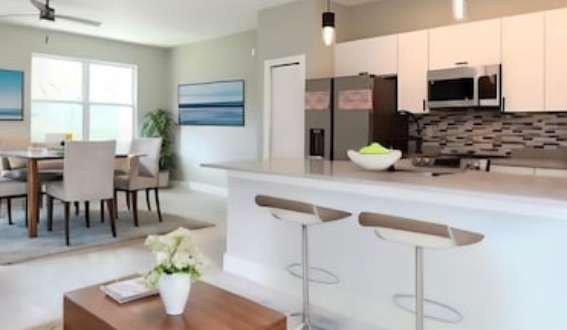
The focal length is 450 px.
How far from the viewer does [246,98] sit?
23.4 ft

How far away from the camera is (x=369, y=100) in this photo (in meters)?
4.32

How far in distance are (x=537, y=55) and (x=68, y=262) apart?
4346mm

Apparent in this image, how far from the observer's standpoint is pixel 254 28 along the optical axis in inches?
267

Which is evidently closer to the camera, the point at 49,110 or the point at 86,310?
the point at 86,310

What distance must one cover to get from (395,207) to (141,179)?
3.78m

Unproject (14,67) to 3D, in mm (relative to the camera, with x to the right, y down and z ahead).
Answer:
(-3954, -1469, 6961)

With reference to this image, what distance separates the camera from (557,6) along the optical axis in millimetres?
3648

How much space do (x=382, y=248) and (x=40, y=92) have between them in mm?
6610

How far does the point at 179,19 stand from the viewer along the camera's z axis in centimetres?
631

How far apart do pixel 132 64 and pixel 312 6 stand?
442 centimetres

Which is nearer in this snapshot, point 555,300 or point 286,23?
point 555,300

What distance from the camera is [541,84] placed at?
3.58 metres

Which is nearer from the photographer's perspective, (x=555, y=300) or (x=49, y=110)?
(x=555, y=300)

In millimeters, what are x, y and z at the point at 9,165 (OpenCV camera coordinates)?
(-3433, -21, 6071)

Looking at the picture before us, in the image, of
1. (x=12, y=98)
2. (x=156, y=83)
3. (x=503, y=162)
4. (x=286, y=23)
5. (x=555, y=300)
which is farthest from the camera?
(x=156, y=83)

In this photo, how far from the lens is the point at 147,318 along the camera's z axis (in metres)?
1.94

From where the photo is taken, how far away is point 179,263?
187 cm

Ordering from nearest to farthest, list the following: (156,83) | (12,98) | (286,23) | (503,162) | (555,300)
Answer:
(555,300), (503,162), (286,23), (12,98), (156,83)

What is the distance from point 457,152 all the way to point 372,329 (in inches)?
96.8

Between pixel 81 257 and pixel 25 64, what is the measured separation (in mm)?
4246

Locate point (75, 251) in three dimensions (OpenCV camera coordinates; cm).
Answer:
(-186, 76, 435)

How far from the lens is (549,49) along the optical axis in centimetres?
349
